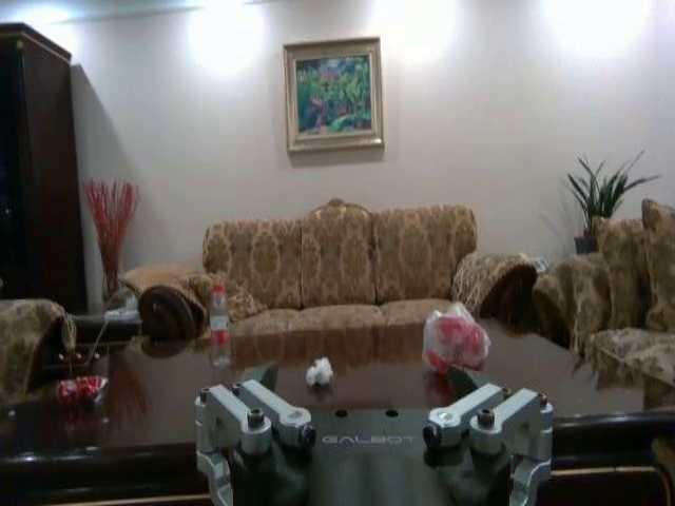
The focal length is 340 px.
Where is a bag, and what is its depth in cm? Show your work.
Position in the image: (456, 342)
Opposite edges: (423, 341), (485, 334)
Span in pixels = √((485 − 423)² + (341 − 334)²) = 62 px
Actual span ≈ 15.8 cm
Distance = focal length × actual span ÷ span in pixels = 340 × 15.8 ÷ 62 = 86.6 cm
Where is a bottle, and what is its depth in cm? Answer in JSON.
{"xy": [218, 316], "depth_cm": 110.9}
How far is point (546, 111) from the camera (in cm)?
264.4
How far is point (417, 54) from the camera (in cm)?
267.3
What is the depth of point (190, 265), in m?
2.808
